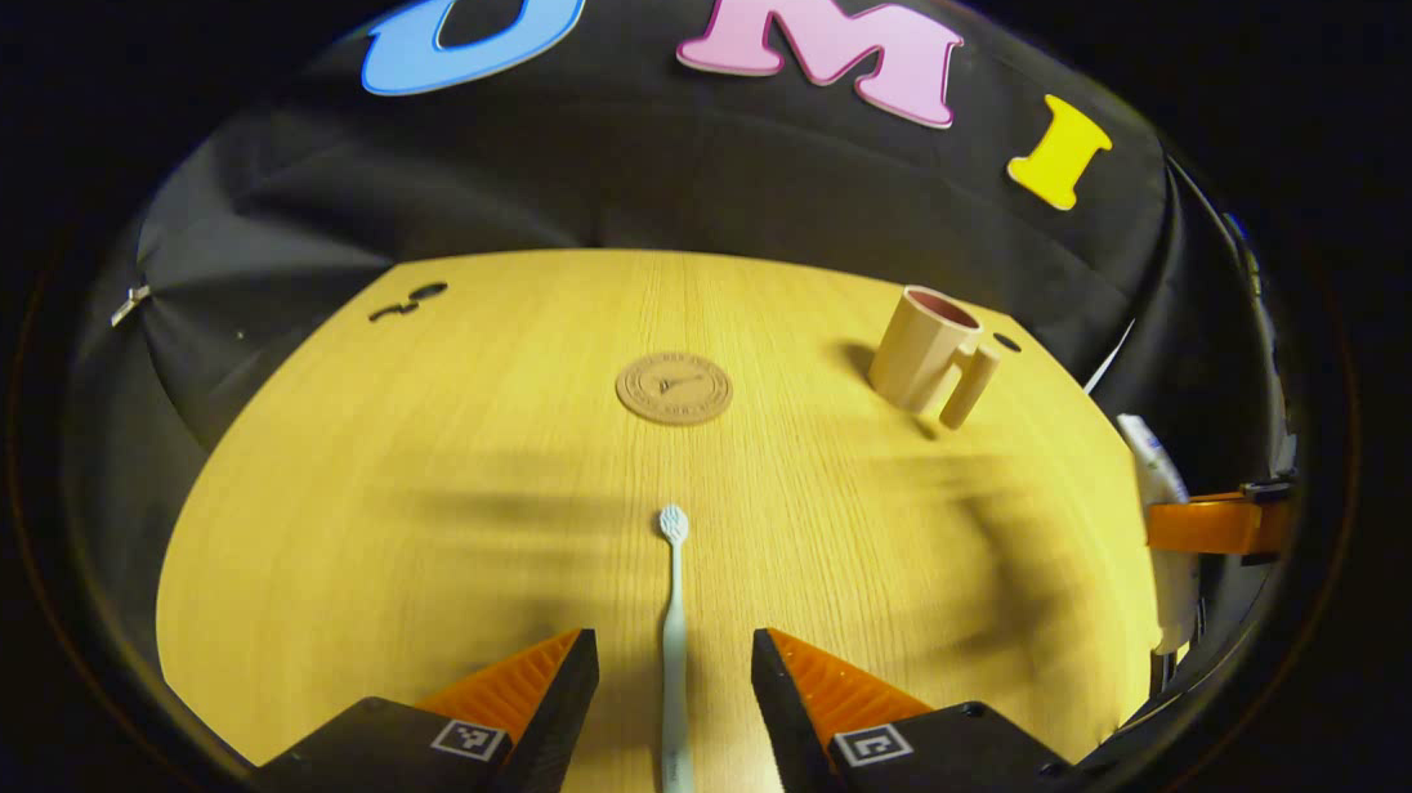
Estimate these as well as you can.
viewer distance to the toothbrush ... 173 mm
estimated width of the coaster ... 89 mm
proximity winner the desktop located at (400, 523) vs the coaster ... The desktop
